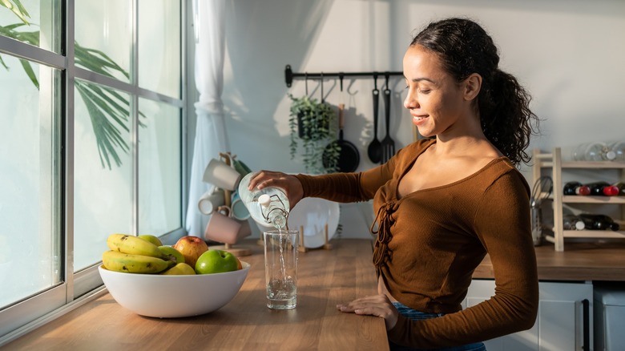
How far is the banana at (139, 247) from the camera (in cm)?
122.9
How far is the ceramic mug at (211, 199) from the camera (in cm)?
227.0
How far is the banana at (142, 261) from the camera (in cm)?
119.1
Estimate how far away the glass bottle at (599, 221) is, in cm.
242.8
